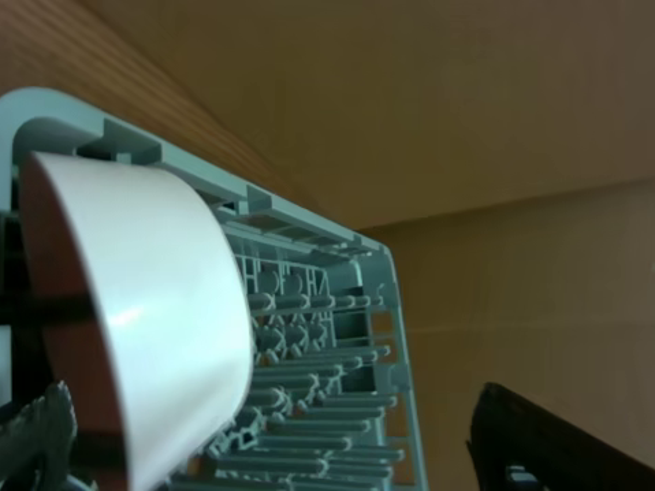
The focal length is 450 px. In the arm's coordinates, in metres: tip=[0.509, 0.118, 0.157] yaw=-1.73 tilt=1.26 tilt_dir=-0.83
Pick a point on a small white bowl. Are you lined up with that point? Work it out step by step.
Small white bowl: pixel (127, 245)
Spot straight below the gripper: (171, 408)
Error right in the image: about -0.018 m
Error up in the image: about 0.037 m
Image right, in the arm's axes = (cos(yaw), sin(yaw)) = (cos(-1.73), sin(-1.73)) = (-0.159, -0.987)
Image up, in the arm's axes = (-sin(yaw), cos(yaw)) = (0.987, -0.159)
Move = error right * image right + error up * image up = -0.018 * (-0.159, -0.987) + 0.037 * (0.987, -0.159) = (0.039, 0.012) m
New position = tip + move = (0.509, 0.118) + (0.039, 0.012) = (0.548, 0.130) m
Distance to move = sqrt(0.039^2 + 0.012^2) = 0.041 m
Lined up (within 0.02 m)? 0.041 >= 0.02, so no
